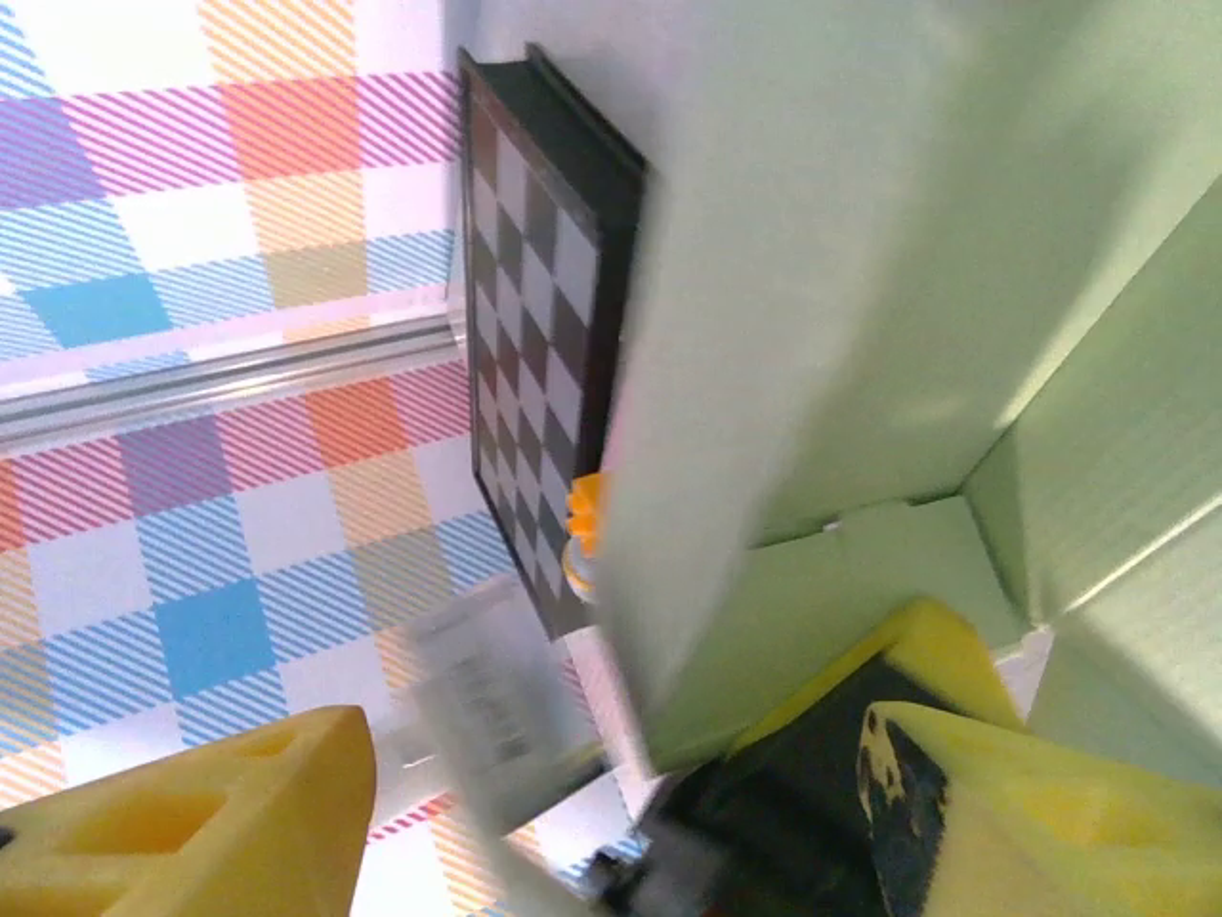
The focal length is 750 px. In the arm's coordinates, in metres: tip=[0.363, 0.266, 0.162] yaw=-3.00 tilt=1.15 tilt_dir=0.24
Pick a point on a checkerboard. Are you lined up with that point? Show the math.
Checkerboard: at (554, 180)
Spot straight below the gripper: (1174, 522)
Error right in the picture ≈ -0.275 m
Error up in the picture ≈ 0.012 m
Picture right, in the arm's axes = (cos(yaw), sin(yaw)) = (cos(-3.00), sin(-3.00)) = (-0.990, -0.141)
Picture up, in the arm's axes = (-sin(yaw), cos(yaw)) = (0.141, -0.990)
Move = error right · picture right + error up · picture up = -0.275 · (-0.990, -0.141) + 0.012 · (0.141, -0.990) = (0.274, 0.027) m
Target = tip + move = (0.363, 0.266) + (0.274, 0.027) = (0.637, 0.293) m
Distance to move = √(0.274² + 0.027²) = 0.275 m
Lined up (within 0.02 m)? 0.275 ≥ 0.02, so no
